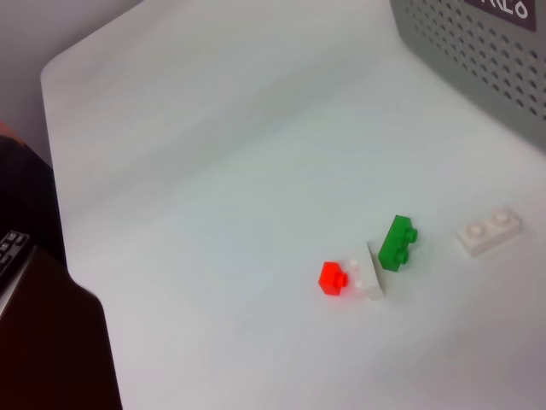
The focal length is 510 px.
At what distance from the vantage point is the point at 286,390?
0.987ft

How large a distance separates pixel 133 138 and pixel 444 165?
307 mm

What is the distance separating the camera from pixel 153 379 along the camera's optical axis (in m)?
0.342

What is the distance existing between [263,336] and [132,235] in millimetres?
165

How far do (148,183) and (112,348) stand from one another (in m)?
0.154

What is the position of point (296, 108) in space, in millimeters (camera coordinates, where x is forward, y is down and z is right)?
(445, -86, 16)

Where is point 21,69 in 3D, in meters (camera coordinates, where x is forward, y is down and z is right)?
(0.737, -0.195, -0.362)

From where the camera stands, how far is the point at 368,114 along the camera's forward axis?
406 millimetres

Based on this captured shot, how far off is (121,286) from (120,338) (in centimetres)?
4.5

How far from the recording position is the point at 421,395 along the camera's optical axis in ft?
0.887

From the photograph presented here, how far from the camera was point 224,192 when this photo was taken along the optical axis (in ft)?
1.373

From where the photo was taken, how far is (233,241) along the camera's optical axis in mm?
384

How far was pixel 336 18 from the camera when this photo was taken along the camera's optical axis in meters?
0.500

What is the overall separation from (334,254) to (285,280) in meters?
0.037

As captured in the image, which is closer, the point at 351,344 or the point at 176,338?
the point at 351,344

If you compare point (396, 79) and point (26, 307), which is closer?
point (396, 79)

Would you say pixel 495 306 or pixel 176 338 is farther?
pixel 176 338

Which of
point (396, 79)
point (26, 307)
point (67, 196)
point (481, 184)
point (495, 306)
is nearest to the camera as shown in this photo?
point (495, 306)

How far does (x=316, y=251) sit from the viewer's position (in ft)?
1.143

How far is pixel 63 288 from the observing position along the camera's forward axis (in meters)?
0.813

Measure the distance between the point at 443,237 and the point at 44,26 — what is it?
2.068 ft

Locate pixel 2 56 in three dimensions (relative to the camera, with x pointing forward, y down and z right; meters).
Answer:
(0.716, -0.207, -0.378)

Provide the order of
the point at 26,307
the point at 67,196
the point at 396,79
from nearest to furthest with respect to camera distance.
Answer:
the point at 396,79
the point at 67,196
the point at 26,307
